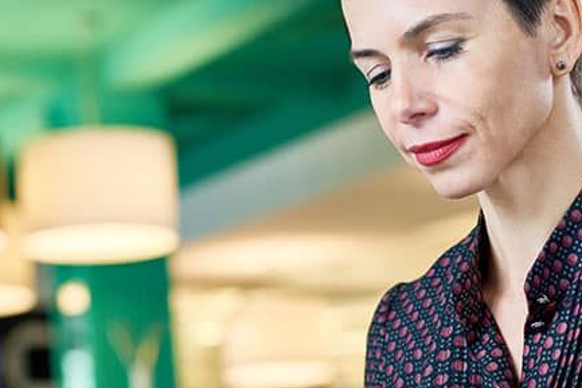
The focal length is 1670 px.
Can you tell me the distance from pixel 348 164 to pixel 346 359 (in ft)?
19.7

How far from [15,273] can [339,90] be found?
2071 mm

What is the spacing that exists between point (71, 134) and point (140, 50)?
6.56ft

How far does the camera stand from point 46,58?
8.70 metres

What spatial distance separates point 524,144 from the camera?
4.73ft

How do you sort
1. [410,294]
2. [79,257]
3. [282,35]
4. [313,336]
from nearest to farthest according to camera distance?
[410,294], [79,257], [282,35], [313,336]

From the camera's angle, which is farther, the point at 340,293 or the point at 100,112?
the point at 340,293

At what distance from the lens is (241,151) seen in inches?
383

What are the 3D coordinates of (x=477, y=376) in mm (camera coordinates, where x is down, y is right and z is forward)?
(165, 168, 1499)

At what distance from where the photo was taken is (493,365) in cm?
147

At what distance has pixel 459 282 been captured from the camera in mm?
1555

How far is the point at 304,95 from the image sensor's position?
926cm

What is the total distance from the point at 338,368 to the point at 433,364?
12929 mm

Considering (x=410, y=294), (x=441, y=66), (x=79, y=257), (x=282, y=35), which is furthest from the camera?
(x=282, y=35)

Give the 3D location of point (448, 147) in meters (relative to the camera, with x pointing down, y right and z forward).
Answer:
(-0.04, 0.13, 1.38)

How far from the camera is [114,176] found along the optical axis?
6.30 metres

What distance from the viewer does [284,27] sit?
323 inches

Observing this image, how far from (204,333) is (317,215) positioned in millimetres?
5048

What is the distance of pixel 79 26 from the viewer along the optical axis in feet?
26.8

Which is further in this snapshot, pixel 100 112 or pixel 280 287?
pixel 280 287

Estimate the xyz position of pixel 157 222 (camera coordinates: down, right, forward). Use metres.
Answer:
(0.11, -0.51, 6.41)

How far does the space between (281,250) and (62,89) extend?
220cm
